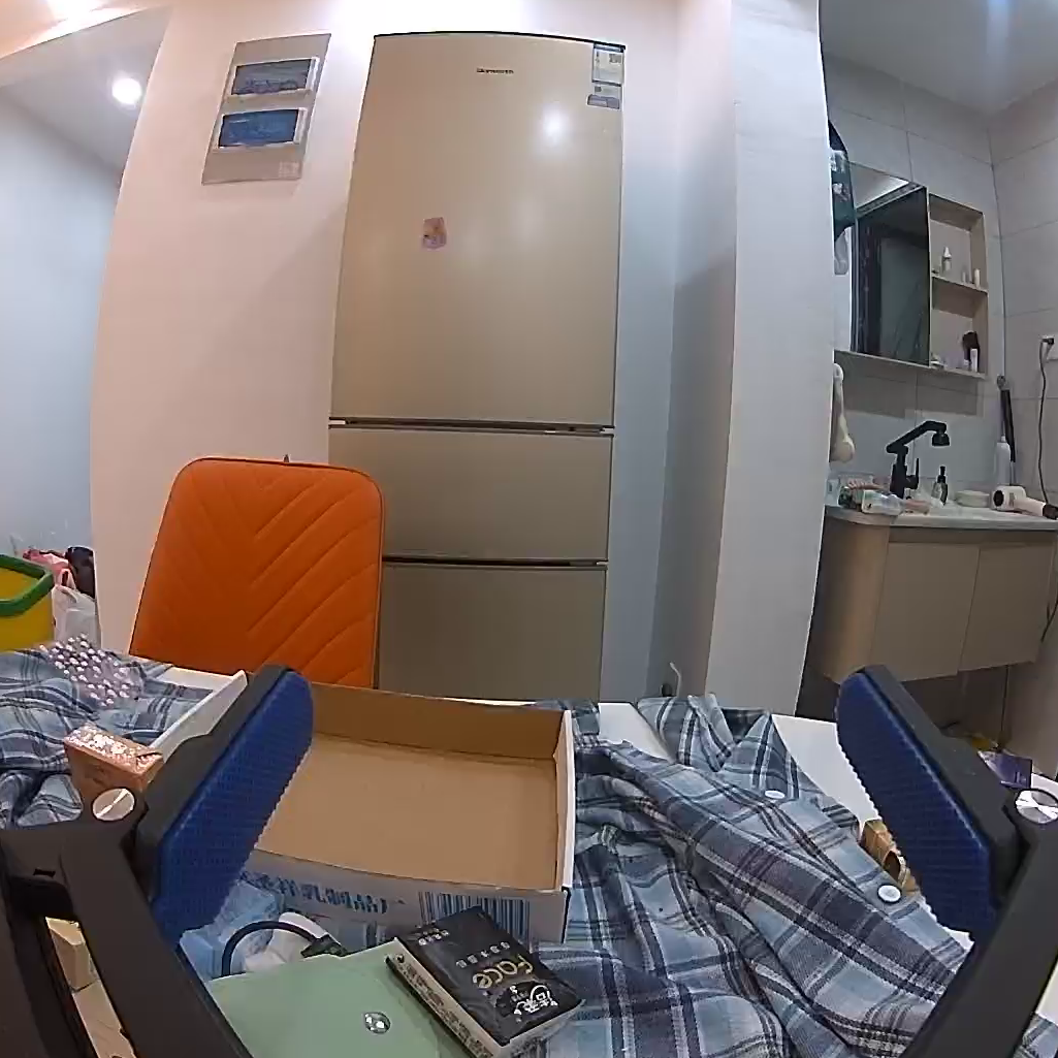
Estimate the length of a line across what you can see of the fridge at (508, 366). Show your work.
Physical size ~ 50.4 cm
Edge pixels: (334, 358), (614, 371)
Apparent size = sqrt((614 - 334)**2 + (371 - 358)**2) = 280 px
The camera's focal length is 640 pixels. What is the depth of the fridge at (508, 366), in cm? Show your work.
Distance = focal length * physical size / apparent size = 640 * 50.4 / 280 = 115.2 cm
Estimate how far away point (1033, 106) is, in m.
1.450
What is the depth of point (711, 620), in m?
1.288
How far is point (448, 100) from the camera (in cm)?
103.3
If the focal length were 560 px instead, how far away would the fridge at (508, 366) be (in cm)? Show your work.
Distance = focal length * physical size / apparent size = 560 * 50.4 / 280 = 100.8 cm
